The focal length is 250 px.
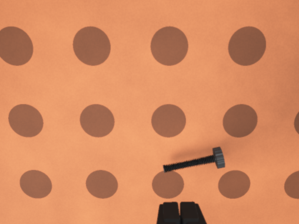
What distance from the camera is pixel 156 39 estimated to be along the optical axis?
129 millimetres

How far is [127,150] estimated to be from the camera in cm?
14.5

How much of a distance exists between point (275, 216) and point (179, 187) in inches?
2.57

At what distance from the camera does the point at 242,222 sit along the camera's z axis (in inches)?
6.03

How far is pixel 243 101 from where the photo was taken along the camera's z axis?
0.442ft

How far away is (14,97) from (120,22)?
0.237ft

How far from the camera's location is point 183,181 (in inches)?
5.83

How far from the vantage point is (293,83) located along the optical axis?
13.1 centimetres

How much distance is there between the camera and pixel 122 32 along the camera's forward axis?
12.9cm

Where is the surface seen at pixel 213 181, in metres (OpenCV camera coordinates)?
(0.039, 0.043, 0.147)

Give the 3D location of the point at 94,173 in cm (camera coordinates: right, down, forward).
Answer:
(-3.3, 3.8, 14.9)

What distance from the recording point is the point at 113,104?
0.454ft

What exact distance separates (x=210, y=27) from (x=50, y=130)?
0.105 m

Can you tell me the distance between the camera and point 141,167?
14.7cm

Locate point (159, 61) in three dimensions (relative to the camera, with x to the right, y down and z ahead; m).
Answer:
(0.005, -0.027, 0.132)
